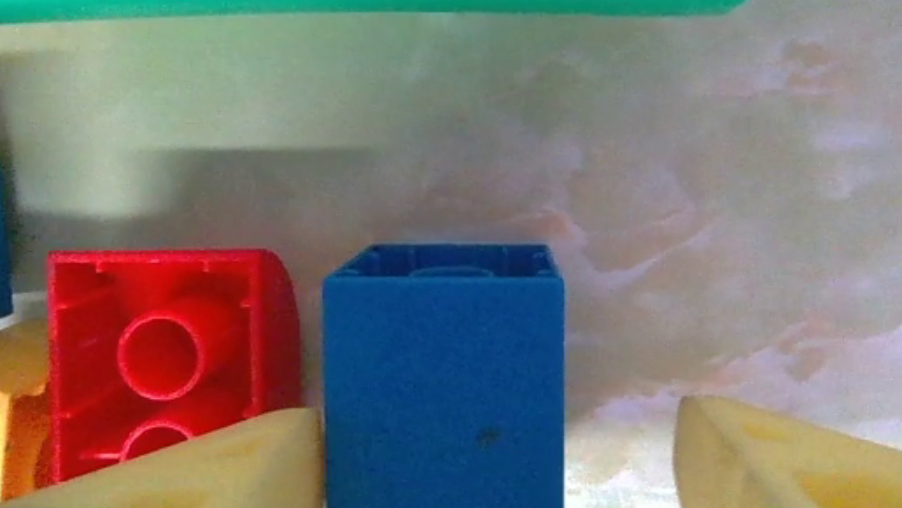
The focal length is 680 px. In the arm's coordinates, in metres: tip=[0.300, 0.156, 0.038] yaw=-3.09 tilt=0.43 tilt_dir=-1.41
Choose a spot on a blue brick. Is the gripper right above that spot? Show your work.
Blue brick: at (443, 421)
Spot straight below the gripper: (499, 434)
Offset right in the picture ≈ -0.007 m
Offset up in the picture ≈ 0.004 m
Picture right, in the arm's axes = (cos(yaw), sin(yaw)) = (cos(-3.09), sin(-3.09)) = (-0.999, -0.052)
Picture up, in the arm's axes = (-sin(yaw), cos(yaw)) = (0.052, -0.999)
Move = offset right × picture right + offset up × picture up = -0.007 × (-0.999, -0.052) + 0.004 × (0.052, -0.999) = (0.007, -0.004) m
New position = tip + move = (0.300, 0.156) + (0.007, -0.004) = (0.307, 0.152) m
Distance to move = √(0.007² + (-0.004)²) = 0.008 m
Lined up (within 0.02 m)? 0.008 < 0.02, so yes
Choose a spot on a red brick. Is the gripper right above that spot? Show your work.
Red brick: at (167, 359)
Spot straight below the gripper: (499, 434)
Offset right in the picture ≈ -0.051 m
Offset up in the picture ≈ 0.008 m
Picture right, in the arm's axes = (cos(yaw), sin(yaw)) = (cos(-3.09), sin(-3.09)) = (-0.999, -0.052)
Picture up, in the arm's axes = (-sin(yaw), cos(yaw)) = (0.052, -0.999)
Move = offset right × picture right + offset up × picture up = -0.051 × (-0.999, -0.052) + 0.008 × (0.052, -0.999) = (0.051, -0.005) m
New position = tip + move = (0.300, 0.156) + (0.051, -0.005) = (0.351, 0.151) m
Distance to move = √(0.051² + (-0.005)²) = 0.051 m
Lined up (within 0.02 m)? 0.051 ≥ 0.02, so no
